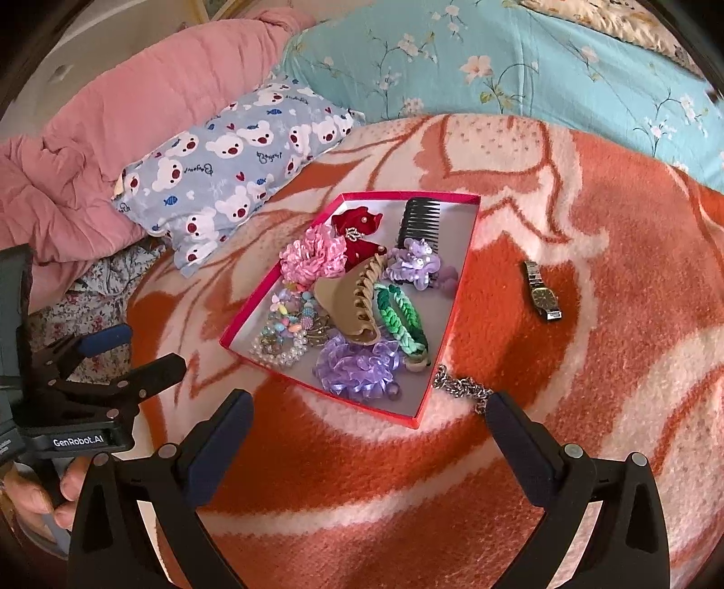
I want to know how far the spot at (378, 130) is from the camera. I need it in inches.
about 21 in
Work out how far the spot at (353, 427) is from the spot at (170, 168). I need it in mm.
about 543 mm
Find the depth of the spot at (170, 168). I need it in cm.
about 38 cm
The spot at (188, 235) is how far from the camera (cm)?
about 44 cm
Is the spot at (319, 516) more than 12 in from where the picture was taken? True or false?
false
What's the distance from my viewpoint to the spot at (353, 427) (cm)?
about 20 cm
